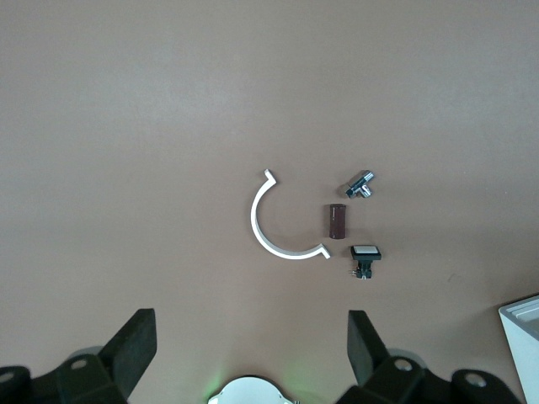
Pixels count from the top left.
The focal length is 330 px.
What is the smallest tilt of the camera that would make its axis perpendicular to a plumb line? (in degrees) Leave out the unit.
78
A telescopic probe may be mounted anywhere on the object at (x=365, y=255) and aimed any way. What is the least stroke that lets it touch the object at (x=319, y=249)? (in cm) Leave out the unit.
4.1
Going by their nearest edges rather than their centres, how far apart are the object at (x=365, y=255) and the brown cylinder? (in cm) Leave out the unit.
3.1
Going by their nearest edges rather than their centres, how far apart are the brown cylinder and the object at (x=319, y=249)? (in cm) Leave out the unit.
2.0
